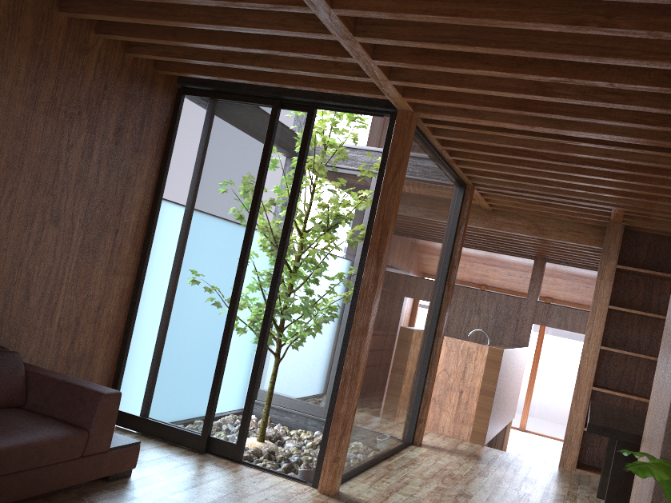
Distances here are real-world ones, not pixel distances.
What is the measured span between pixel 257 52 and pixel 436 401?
13.9 ft

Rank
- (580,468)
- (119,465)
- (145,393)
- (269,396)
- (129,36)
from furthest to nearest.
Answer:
1. (580,468)
2. (269,396)
3. (145,393)
4. (129,36)
5. (119,465)

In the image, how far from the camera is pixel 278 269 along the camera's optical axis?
14.5ft

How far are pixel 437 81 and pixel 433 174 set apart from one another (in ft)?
5.32

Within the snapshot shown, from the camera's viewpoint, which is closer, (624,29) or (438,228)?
(624,29)

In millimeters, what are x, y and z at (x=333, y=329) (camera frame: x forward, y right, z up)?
(6430, -14, -705)

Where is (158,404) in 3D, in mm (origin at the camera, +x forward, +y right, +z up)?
(4583, -1137, -984)

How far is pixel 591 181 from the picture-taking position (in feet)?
16.6

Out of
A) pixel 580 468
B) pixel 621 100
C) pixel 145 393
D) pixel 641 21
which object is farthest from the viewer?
pixel 580 468

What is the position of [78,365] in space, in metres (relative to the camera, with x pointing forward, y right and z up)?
(4.37, -1.57, -0.69)

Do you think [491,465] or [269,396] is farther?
[491,465]

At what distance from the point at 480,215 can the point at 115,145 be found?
413 centimetres

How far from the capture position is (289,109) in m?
4.55

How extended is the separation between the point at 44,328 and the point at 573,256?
20.1ft

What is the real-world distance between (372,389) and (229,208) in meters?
1.52

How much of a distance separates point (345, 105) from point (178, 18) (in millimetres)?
1229

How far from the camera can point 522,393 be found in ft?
36.3

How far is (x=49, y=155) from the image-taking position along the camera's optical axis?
3876 mm

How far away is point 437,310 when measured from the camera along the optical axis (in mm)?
6049

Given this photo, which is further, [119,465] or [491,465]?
[491,465]

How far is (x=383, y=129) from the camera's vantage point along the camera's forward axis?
6.50 m

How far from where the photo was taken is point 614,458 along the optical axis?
4140 millimetres

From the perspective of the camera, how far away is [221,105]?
184 inches
